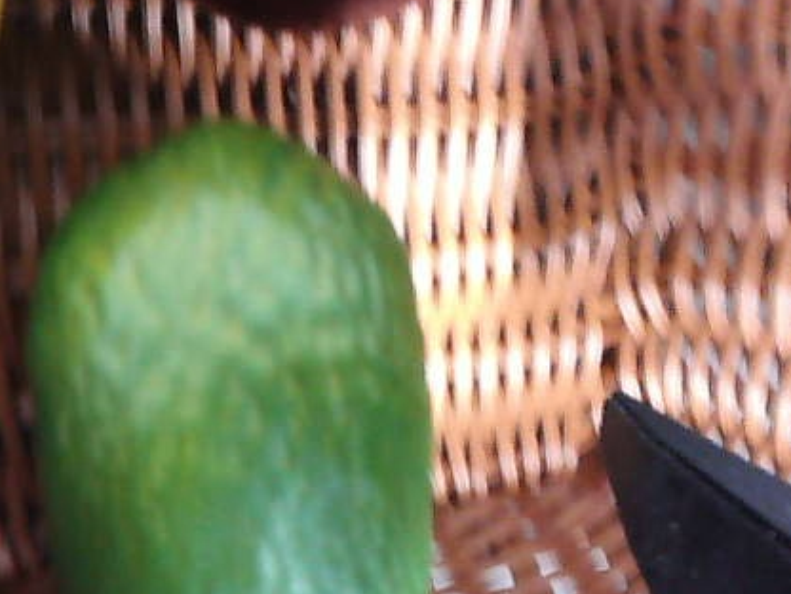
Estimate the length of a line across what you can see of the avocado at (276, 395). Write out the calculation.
Actual span ~ 5.2 cm
Edges: (35, 399), (429, 393)
Apparent span = sqrt((429 - 35)**2 + (399 - 393)**2) = 394 px
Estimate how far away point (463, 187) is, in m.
0.156
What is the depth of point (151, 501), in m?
0.099
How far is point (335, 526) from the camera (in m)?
0.101
